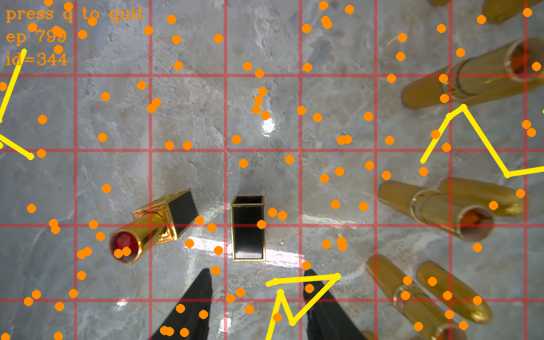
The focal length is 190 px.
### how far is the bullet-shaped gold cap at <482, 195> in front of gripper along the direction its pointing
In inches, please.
around 1.4 in

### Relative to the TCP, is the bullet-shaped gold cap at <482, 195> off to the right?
yep

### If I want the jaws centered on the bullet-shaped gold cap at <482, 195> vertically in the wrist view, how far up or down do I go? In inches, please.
up by 0.9 in

